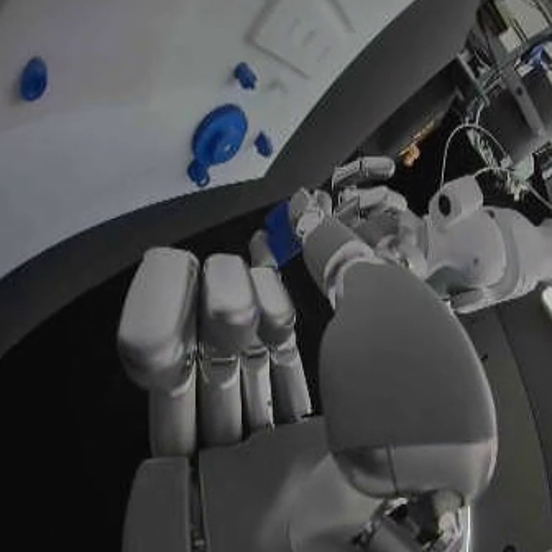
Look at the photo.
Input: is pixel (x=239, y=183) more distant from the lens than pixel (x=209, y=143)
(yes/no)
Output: yes
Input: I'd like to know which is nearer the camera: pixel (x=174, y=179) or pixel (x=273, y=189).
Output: pixel (x=174, y=179)
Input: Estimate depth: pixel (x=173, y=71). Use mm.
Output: 123
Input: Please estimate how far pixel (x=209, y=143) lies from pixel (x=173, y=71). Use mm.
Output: 75
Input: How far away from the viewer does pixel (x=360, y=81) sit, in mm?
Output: 295
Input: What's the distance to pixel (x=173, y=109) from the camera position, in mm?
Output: 150
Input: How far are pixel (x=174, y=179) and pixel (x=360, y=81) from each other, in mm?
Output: 303
